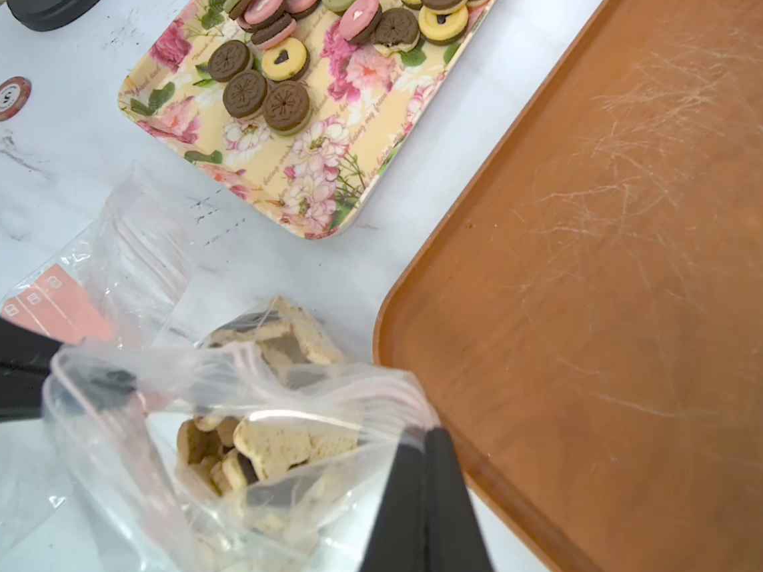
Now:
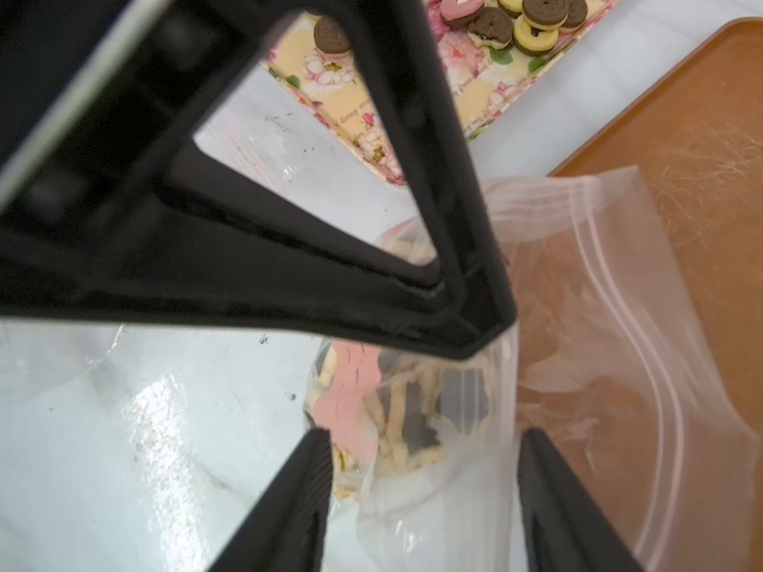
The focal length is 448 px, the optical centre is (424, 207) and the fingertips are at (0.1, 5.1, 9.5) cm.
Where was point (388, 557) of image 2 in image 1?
out of view
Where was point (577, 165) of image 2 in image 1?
[509, 152]
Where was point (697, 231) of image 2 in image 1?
[662, 188]
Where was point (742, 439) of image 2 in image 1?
[755, 438]
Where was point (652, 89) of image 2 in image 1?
[582, 34]
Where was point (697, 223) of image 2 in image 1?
[661, 179]
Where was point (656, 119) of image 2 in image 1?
[595, 68]
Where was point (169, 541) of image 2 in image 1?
out of view
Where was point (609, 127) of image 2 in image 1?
[539, 96]
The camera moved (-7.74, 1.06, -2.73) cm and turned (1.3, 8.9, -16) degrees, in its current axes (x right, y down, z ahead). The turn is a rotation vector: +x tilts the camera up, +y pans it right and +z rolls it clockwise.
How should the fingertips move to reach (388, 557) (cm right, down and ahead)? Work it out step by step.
In image 1: out of view, so can't triangulate
Depth ≈ 17.9 cm
Right of the camera ≈ -1.4 cm
Down from the camera ≈ 13.1 cm
From the fingertips = (right, down, depth) − fingertips = (-1.4, 13.1, 17.9) − (0.1, 5.1, 9.5) = (-1.5, 8.0, 8.4) cm
Is that point where the fingertips would close? no
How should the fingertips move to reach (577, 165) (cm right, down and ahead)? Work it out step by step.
In image 1: (509, 152)
Lens distortion: small
Without the rotation = (509, 152) rotated by (-1.3, -8.9, 16) degrees = (449, 179)
Parallax in x = 449 − 577 = -128 px
Pixels from centre = 449 − 424 = 25 px
Depth = (focal length × move right − pixels from centre × move ahead) ÷ parallax = (448 × (-7.74) − 25 × (-2.73)) ÷ (-128) = (-3467.52 − (-68.25)) ÷ (-128) = -3399.27 ÷ (-128) = 26.6 cm
Right of the camera ≈ 9.1 cm
Down from the camera ≈ -2.3 cm
From the fingertips = (right, down, depth) − fingertips = (9.1, -2.3, 26.6) − (0.1, 5.1, 9.5) = (9.0, -7.4, 17.1) cm
Is that point where the fingertips would close? no
